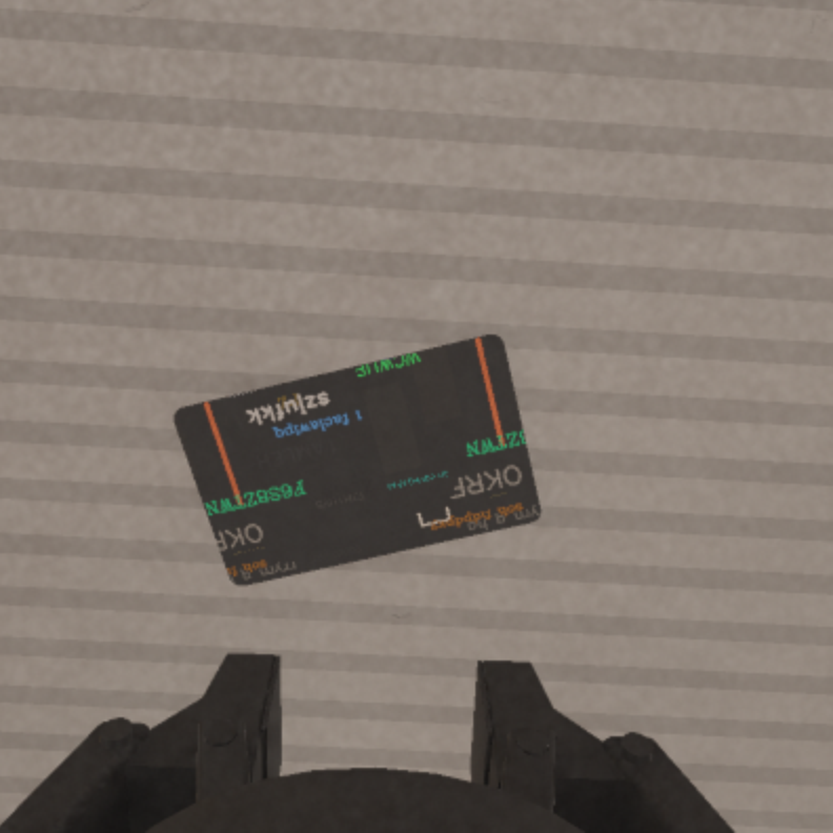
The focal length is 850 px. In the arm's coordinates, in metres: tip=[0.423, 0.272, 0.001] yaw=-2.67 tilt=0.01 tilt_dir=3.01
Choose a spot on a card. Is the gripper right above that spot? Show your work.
Card: pixel (362, 461)
Spot straight below the gripper: (380, 489)
Gap right in the picture ≈ -0.005 m
Gap up in the picture ≈ 0.007 m
Picture right, in the arm's axes = (cos(yaw), sin(yaw)) = (cos(-2.67), sin(-2.67)) = (-0.891, -0.454)
Picture up, in the arm's axes = (-sin(yaw), cos(yaw)) = (0.454, -0.891)
Move = gap right × picture right + gap up × picture up = -0.005 × (-0.891, -0.454) + 0.007 × (0.454, -0.891) = (0.008, -0.004) m
Goal = tip + move = (0.423, 0.272) + (0.008, -0.004) = (0.431, 0.268) m
Distance to move = √(0.008² + (-0.004)²) = 0.009 m
Lined up (within 0.02 m)? 0.009 < 0.02, so yes
